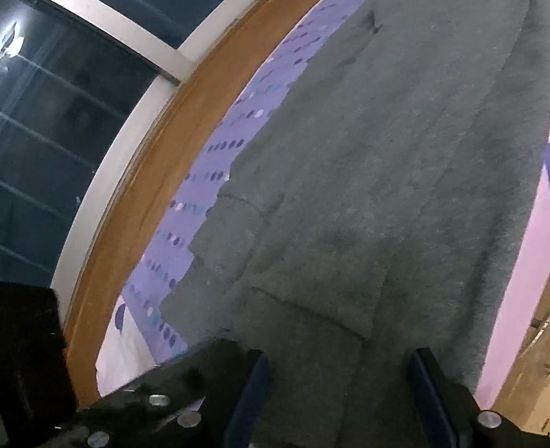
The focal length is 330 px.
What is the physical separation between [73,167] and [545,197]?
608mm

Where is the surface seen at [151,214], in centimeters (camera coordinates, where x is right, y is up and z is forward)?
(-17.6, 1.7, 44.3)

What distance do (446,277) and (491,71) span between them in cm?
11.5

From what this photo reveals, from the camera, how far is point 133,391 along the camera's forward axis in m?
0.108

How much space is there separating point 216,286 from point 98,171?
0.412 meters

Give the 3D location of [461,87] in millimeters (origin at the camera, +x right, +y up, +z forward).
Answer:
(91, 75, 139)

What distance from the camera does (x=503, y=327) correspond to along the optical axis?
0.090 metres

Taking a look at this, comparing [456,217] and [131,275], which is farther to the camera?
[131,275]

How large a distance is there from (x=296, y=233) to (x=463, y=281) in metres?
0.094

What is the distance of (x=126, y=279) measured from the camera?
1.426ft

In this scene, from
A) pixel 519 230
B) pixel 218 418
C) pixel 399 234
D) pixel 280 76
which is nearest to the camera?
pixel 218 418

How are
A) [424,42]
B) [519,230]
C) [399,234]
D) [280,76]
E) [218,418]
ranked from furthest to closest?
[280,76]
[424,42]
[399,234]
[519,230]
[218,418]

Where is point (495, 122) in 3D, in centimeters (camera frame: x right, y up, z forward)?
(9.5, 5.0, 11.7)

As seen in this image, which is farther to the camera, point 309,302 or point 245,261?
point 245,261

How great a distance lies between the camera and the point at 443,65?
6.09 inches

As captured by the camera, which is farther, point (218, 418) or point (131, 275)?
point (131, 275)

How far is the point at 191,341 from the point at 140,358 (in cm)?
14.7

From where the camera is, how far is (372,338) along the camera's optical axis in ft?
0.385

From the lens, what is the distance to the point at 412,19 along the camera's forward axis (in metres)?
0.192

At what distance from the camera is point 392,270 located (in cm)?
12.4

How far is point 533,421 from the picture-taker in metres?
0.498

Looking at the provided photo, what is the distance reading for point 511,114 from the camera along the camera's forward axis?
0.113 m

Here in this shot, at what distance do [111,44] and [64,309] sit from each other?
1.532 feet
